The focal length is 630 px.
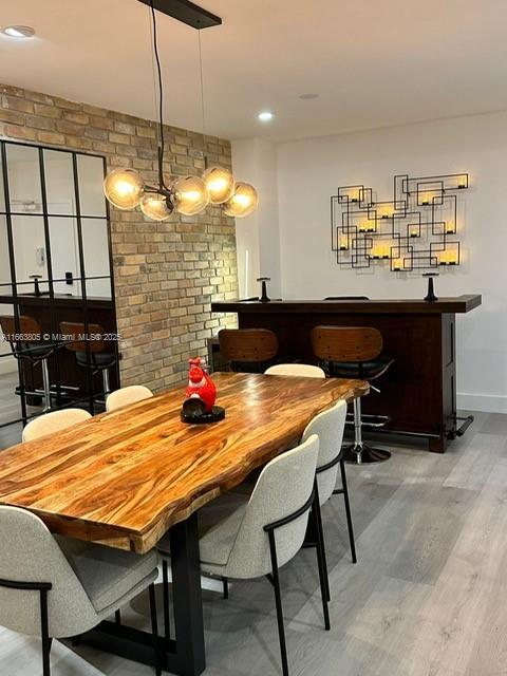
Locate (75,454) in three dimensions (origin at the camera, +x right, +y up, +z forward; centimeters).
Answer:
(-70, -46, 246)

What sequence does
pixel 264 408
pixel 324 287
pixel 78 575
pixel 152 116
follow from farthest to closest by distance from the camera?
pixel 324 287
pixel 152 116
pixel 264 408
pixel 78 575

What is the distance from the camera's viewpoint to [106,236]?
16.1 feet

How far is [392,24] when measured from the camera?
3.22 meters

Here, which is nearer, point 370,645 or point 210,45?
point 370,645

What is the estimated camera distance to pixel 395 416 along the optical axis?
16.1 ft

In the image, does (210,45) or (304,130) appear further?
(304,130)

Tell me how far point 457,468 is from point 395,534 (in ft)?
3.82

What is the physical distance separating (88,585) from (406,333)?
10.8 ft

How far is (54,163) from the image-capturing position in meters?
4.45

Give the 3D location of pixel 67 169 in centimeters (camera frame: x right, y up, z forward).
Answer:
(-135, 122, 454)

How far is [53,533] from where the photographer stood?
6.43 ft

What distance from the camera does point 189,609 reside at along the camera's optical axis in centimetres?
223

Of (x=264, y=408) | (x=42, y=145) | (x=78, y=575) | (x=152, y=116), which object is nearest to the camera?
(x=78, y=575)

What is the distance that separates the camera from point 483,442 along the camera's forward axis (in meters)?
4.93

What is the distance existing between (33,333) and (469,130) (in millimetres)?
4104

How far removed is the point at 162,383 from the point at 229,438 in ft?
9.95

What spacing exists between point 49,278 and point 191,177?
178 centimetres

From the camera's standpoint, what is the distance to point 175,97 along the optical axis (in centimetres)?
455

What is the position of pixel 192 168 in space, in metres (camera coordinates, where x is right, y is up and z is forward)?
(-0.57, 1.58, 5.86)

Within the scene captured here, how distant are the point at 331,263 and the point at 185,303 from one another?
1.61m

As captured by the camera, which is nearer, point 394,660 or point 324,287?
point 394,660

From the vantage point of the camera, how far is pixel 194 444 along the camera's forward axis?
8.32ft
